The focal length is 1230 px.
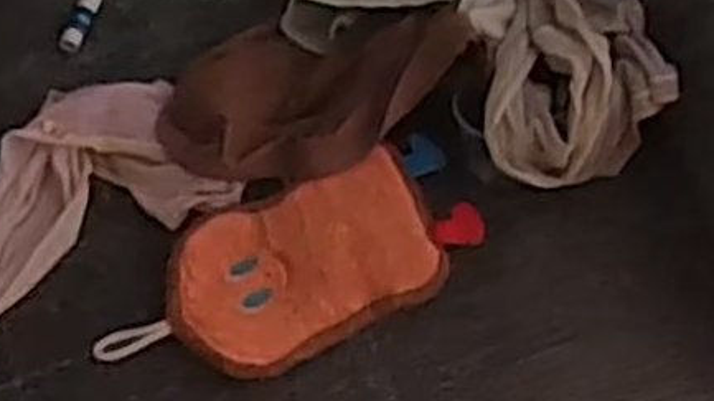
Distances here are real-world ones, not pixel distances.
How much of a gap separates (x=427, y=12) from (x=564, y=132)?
14.9 cm

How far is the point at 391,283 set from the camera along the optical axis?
912mm

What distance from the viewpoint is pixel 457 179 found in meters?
0.983

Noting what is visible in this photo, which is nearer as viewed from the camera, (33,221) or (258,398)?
(258,398)

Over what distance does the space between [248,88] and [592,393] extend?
0.373 metres

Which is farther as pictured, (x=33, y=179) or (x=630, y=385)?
(x=33, y=179)

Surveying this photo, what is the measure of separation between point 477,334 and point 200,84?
311 millimetres

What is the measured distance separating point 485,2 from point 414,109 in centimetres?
10.4

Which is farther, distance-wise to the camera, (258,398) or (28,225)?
(28,225)

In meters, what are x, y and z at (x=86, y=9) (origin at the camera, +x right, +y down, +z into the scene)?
(-0.239, -0.170, 1.115)

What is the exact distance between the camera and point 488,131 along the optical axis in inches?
36.15

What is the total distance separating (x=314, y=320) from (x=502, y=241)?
159mm

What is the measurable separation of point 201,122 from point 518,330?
305mm

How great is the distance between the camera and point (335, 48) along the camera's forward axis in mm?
1019

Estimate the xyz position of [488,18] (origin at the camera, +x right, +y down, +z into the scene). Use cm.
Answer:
(10.3, -14.2, 95.5)

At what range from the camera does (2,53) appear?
42.86 inches

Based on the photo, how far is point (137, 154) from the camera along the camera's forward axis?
39.70 inches

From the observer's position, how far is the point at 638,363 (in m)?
0.884

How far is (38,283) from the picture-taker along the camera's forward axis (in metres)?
0.981

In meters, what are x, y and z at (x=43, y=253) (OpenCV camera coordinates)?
(-0.244, 0.041, 0.988)

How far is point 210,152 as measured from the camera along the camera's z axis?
0.981 meters
